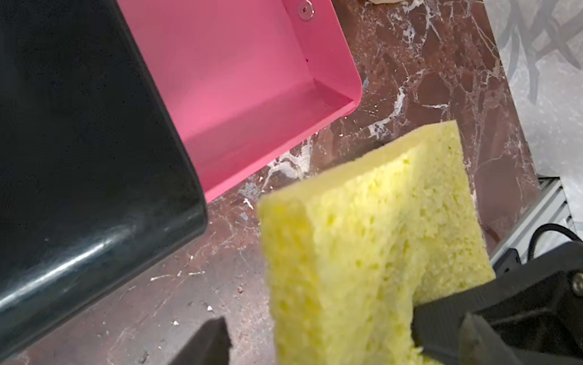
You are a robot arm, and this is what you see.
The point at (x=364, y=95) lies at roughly 46.1 cm from the camera.
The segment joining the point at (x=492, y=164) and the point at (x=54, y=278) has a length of 60.4 cm.
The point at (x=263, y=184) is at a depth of 39.1 cm.
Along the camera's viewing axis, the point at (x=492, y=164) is 59.2 cm out.
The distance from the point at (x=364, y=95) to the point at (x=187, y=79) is 27.0 cm.
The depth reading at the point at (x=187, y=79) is 24.6 cm.
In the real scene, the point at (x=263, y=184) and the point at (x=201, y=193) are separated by 21.4 cm, point to point.
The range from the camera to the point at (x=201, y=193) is 17.8 cm.
